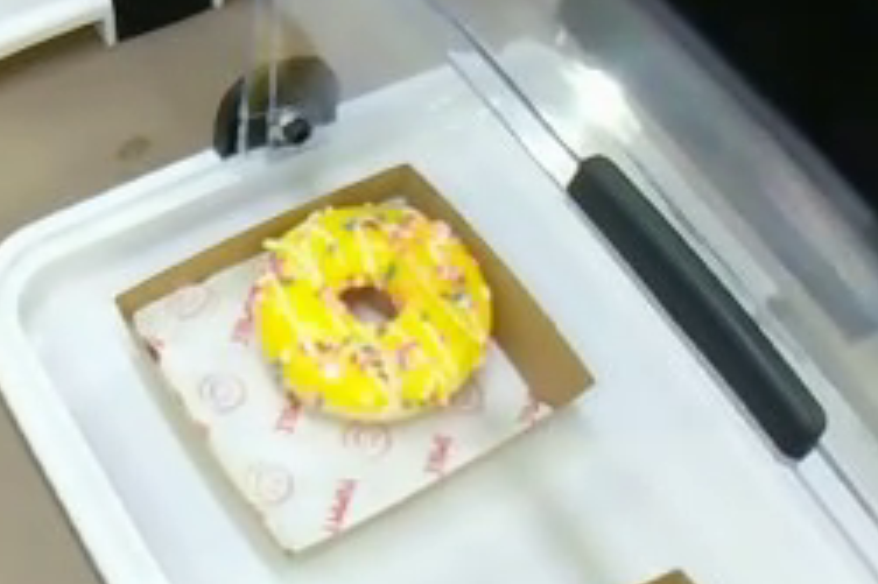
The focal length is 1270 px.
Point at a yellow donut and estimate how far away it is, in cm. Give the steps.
Position in the image: (376, 309)
Endpoints: (256, 323), (486, 302)
Apparent size = sqrt((486 - 256)^2 + (323 - 302)^2) = 231 px
Actual size: about 9.1 cm
Depth = focal length * actual size / apparent size = 1270 * 9.1 / 231 = 50.0 cm
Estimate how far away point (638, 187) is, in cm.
32.8
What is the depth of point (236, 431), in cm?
49.6
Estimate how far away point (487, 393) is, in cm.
50.9
